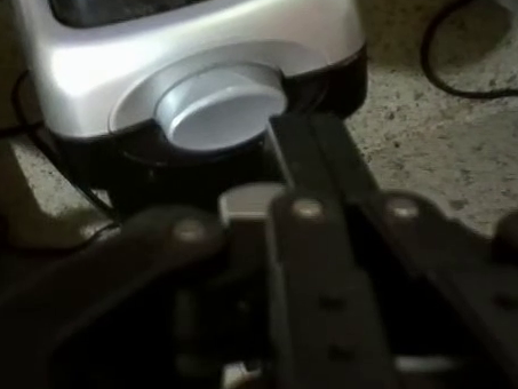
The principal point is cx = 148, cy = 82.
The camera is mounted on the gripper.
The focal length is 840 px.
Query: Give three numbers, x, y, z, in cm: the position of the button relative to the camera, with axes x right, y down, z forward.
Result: (2.2, 0.8, 24.9)
